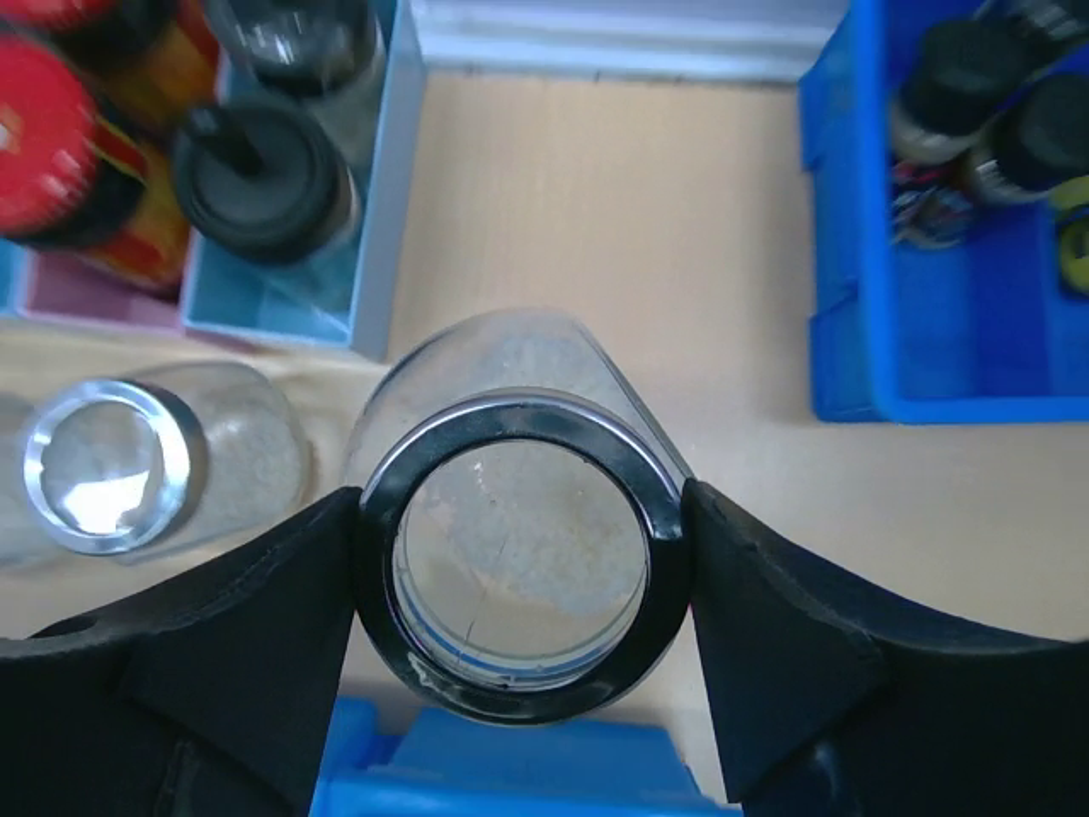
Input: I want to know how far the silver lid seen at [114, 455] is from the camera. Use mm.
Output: The range from the camera to the silver lid seen at [114, 455] is 255mm.
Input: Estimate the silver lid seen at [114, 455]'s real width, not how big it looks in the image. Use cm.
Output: The real-world width of the silver lid seen at [114, 455] is close to 6.9cm.
